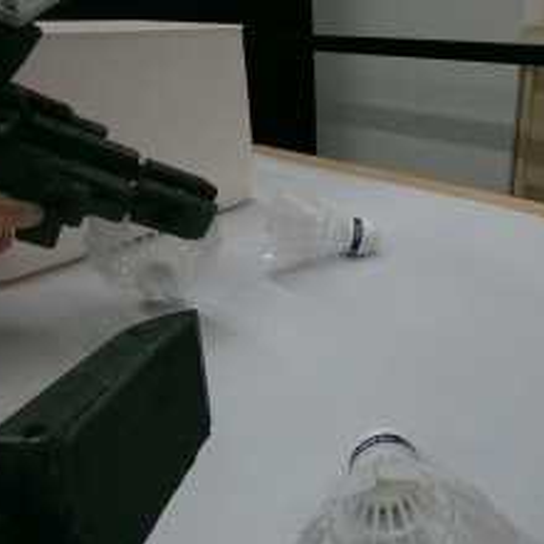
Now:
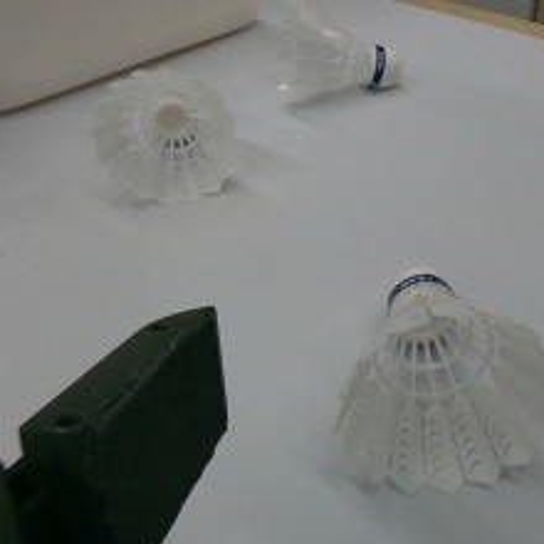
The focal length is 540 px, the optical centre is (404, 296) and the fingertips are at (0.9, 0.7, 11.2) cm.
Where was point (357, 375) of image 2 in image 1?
out of view
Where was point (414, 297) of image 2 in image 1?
[372, 459]
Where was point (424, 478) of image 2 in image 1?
out of view
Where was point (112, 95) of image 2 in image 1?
[105, 261]
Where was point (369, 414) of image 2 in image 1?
out of view
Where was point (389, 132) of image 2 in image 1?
[364, 294]
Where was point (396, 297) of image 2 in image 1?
[357, 458]
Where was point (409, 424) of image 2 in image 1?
out of view
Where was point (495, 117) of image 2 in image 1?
[467, 279]
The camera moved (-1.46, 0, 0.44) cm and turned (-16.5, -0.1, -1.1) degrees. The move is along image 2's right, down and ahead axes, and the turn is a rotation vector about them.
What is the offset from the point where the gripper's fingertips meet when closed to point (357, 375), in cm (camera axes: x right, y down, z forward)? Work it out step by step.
Same point in image 1: out of view, so can't triangulate
Depth by eye ≈ 14.9 cm
Right of the camera = (x − centre x) × depth ÷ focal length = (357 − 404) × 14.9 ÷ 540 = -1.3 cm
Down from the camera = (y − centre y) × depth ÷ focal length = (375 − 296) × 14.9 ÷ 540 = 2.2 cm
From the fingertips = (right, down, depth) − fingertips = (-1.3, 2.2, 14.9) − (0.9, 0.7, 11.2) = (-2.2, 1.5, 3.7) cm
Between the fingers? no
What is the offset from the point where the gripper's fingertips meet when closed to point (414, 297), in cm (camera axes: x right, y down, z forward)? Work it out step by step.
Same point in image 1: (372, 459)
Lens distortion: small
Without the rotation = (372, 459) rotated by (16.5, 0.1, 1.1) degrees = (373, 298)
Shift in x = 373 − 414 = -41 px
Pixels from centre = 373 − 404 = -31 px
Depth = (focal length × move right − pixels from centre × move ahead) ÷ shift = (540 × (-1.46) − (-31) × 0.44) ÷ (-41) = (-788.4 − (-13.64)) ÷ (-41) = -774.76 ÷ (-41) = 18.9 cm
Right of the camera = (x − centre x) × depth ÷ focal length = (414 − 404) × 18.9 ÷ 540 = 0.3 cm
Down from the camera = (y − centre y) × depth ÷ focal length = (297 − 296) × 18.9 ÷ 540 = 0.0 cm
From the fingertips = (right, down, depth) − fingertips = (0.3, 0.0, 18.9) − (0.9, 0.7, 11.2) = (-0.6, -0.7, 7.7) cm
Between the fingers? no
